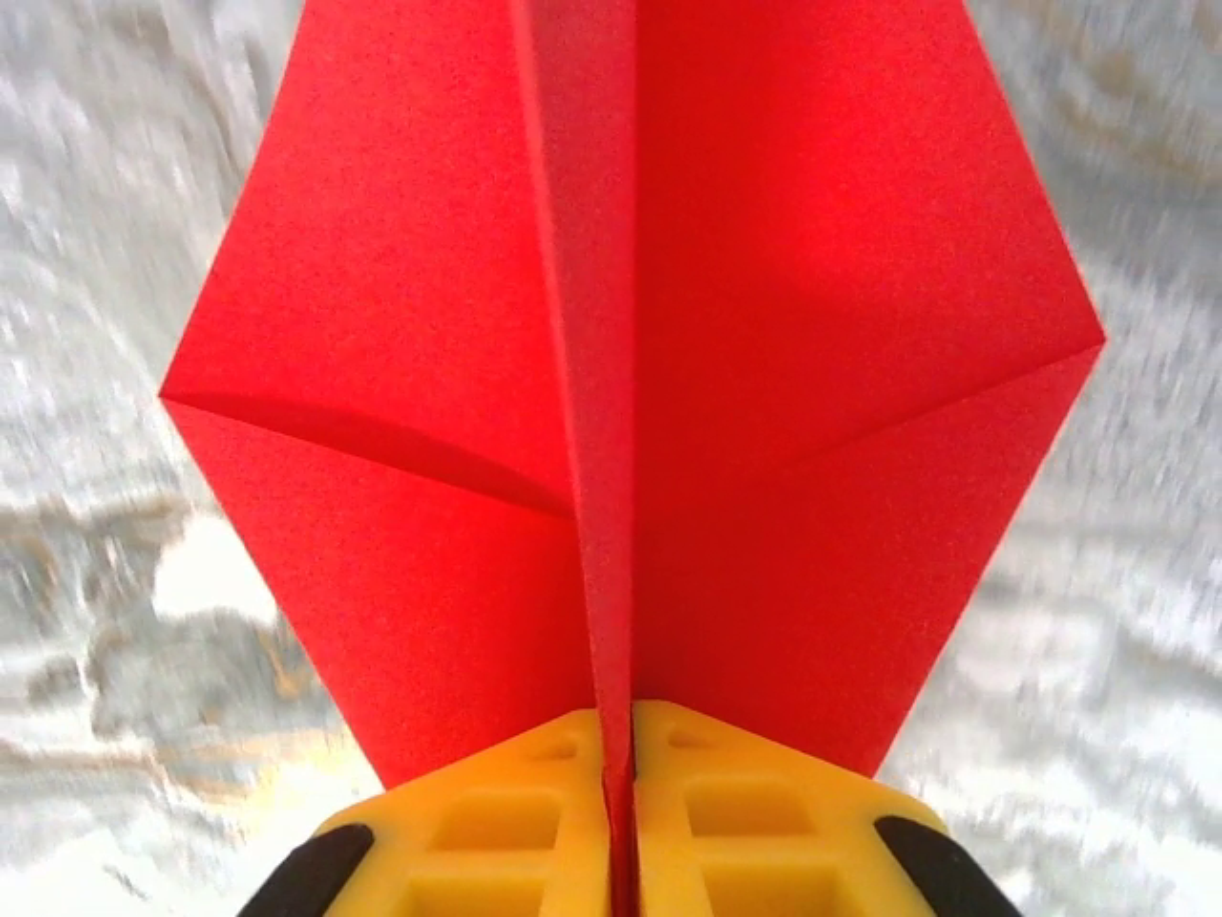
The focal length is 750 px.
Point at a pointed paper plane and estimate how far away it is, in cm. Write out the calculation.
Position in the image: (655, 335)
Edge pixels: (228, 231), (1008, 522)
Span in the image = sqrt((1008 - 228)^2 + (522 - 231)^2) = 833 px
Physical span: about 9.8 cm
Distance = focal length * physical span / span in the image = 750 * 9.8 / 833 = 8.8 cm
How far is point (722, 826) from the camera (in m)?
0.072
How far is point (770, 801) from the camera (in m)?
0.071
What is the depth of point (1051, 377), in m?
0.089
